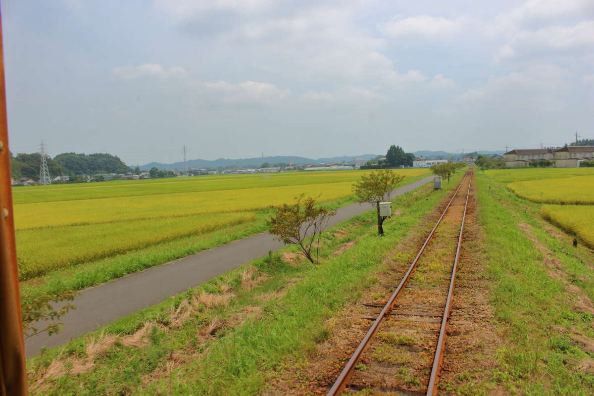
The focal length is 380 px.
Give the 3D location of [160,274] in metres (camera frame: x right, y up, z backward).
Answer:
(-4.50, -2.53, -12.50)

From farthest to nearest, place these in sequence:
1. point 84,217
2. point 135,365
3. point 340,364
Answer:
point 84,217 > point 135,365 > point 340,364

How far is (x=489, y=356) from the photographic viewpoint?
18.9ft

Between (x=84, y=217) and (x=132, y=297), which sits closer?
(x=132, y=297)

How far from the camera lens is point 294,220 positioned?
43.4 feet

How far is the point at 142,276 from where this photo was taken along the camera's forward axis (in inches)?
486

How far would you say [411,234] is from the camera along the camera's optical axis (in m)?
16.2

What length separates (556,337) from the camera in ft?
20.8

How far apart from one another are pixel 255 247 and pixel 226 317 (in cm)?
763

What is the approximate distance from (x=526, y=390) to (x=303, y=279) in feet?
22.5

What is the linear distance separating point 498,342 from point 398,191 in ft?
127

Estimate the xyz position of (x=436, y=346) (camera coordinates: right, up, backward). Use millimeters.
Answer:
(2239, -2390, -6105)

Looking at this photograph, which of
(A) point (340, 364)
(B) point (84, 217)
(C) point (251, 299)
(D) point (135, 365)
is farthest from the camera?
(B) point (84, 217)

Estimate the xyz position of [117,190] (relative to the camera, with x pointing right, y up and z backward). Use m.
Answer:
(-30.37, 1.30, -64.31)

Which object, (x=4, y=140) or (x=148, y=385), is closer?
(x=4, y=140)

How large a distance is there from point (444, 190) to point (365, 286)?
34986 mm

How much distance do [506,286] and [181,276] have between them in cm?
919

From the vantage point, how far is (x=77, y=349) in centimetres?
710

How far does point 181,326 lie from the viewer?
8547mm

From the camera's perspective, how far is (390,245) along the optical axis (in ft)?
44.9

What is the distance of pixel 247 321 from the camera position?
801 cm

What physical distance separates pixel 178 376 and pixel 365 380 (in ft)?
9.50

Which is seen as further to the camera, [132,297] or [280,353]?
[132,297]
